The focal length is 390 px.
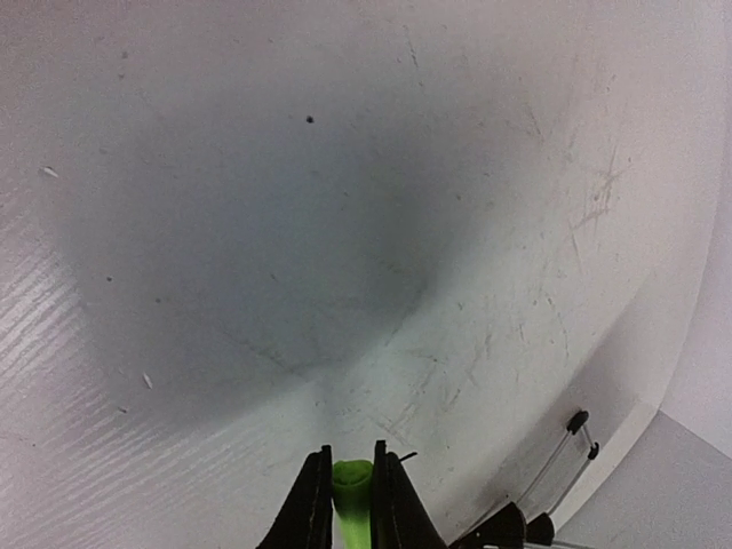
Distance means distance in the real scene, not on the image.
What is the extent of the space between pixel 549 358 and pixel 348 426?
0.134 meters

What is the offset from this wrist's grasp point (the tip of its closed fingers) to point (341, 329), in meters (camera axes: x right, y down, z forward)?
(-0.005, -0.032, 0.027)

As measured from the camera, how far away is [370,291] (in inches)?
4.75

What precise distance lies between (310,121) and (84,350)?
0.273 feet

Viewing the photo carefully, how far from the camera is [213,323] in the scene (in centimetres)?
9.9

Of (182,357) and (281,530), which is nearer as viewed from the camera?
(281,530)

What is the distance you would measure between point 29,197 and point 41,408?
6.0 cm

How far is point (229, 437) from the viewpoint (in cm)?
11.4

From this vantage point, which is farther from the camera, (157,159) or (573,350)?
(573,350)

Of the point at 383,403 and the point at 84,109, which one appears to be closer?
the point at 84,109

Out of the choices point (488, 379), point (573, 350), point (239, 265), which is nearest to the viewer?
point (239, 265)

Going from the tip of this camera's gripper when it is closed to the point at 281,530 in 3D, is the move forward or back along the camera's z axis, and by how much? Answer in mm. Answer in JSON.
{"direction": "back", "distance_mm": 35}

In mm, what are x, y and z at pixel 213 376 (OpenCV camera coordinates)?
(-41, 31, 104)

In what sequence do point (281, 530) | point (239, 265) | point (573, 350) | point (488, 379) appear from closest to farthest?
point (281, 530) < point (239, 265) < point (488, 379) < point (573, 350)

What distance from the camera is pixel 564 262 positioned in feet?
0.572

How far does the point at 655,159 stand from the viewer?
0.663ft

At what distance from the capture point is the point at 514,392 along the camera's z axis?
19.8 centimetres

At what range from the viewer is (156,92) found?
7.2 centimetres

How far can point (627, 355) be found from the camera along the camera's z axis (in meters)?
0.305

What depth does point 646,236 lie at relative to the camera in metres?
0.230

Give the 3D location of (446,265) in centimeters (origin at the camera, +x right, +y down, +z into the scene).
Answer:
(3.1, -0.1, 13.3)

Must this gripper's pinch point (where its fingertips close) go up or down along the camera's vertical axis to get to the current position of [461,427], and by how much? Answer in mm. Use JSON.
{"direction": "down", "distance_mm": 29}

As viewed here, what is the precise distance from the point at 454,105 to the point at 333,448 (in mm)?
130

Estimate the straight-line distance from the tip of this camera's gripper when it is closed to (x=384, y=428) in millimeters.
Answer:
60

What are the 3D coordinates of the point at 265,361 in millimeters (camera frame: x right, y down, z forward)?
(-27, 28, 111)

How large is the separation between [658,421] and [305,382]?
0.992 m

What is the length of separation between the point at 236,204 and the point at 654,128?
253 millimetres
